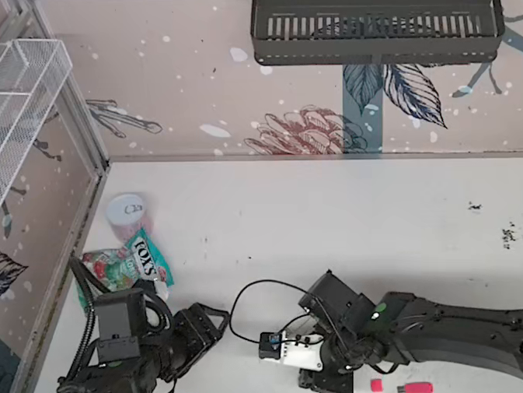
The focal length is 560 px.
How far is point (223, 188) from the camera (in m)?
1.208
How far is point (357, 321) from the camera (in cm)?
72.9
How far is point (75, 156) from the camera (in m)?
1.208
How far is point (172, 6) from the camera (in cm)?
101.8
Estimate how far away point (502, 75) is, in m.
1.134
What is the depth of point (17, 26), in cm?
95.2
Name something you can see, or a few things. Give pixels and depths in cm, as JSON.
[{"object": "pink can", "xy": [128, 215], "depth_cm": 107.5}, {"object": "black wire basket", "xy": [354, 21], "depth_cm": 108.1}]
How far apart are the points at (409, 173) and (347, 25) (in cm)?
35.7
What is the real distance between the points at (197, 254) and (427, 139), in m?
0.552
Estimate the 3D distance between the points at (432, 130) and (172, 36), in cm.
56.8
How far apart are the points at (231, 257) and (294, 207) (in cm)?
16.9
